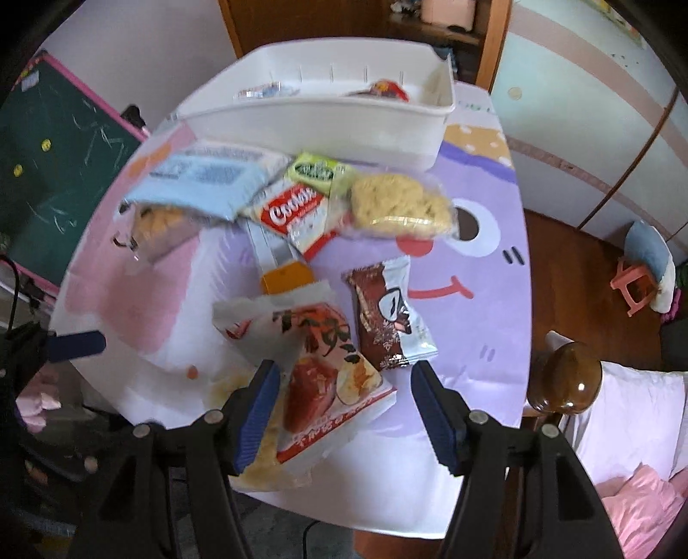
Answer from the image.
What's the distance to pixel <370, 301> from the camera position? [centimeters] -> 18.4
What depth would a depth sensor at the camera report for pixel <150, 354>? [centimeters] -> 19.9
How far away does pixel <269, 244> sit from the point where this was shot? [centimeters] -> 20.5
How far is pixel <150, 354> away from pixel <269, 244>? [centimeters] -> 16.1
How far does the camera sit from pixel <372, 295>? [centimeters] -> 18.5
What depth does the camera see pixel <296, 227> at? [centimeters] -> 19.7
